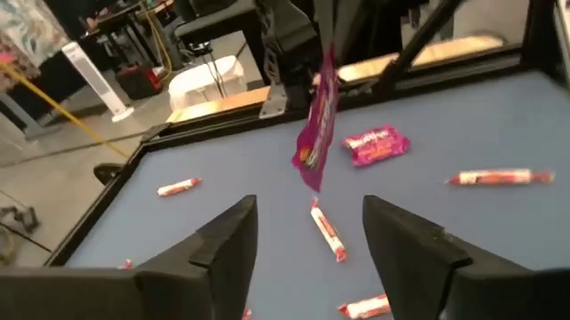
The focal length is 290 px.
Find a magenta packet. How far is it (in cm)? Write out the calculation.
Location: (378, 143)
Edge pixels: (351, 152), (403, 136)
Span in the image = sqrt((403 - 351)^2 + (152 - 136)^2) = 54 px
Actual span ≈ 7.5 cm
Distance from the camera = focal length * actual span / span in the image = 290 * 7.5 / 54 = 40.3 cm
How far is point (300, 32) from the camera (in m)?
0.441
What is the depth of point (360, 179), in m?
0.373
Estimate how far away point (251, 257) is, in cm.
8.8
